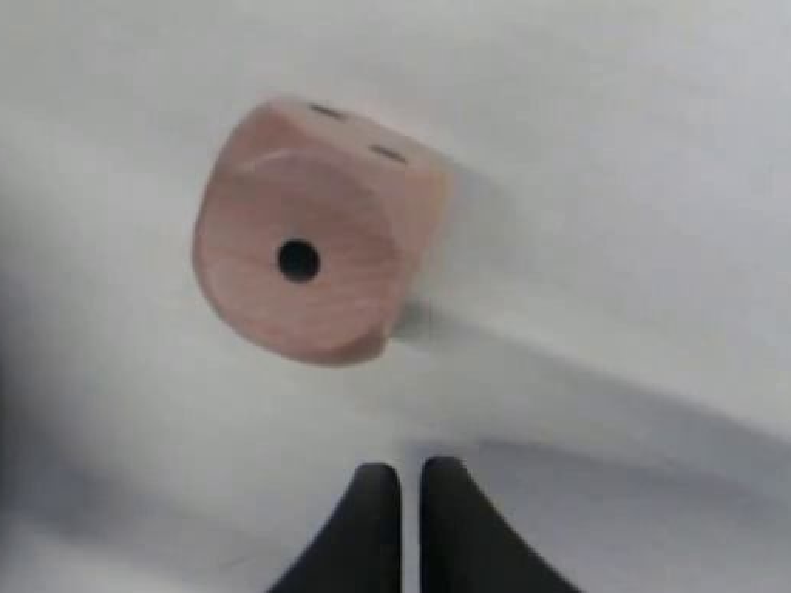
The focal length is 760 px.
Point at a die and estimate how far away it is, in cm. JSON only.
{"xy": [323, 207], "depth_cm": 9.4}
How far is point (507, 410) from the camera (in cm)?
13.1
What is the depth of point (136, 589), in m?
0.157
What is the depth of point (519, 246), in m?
0.121
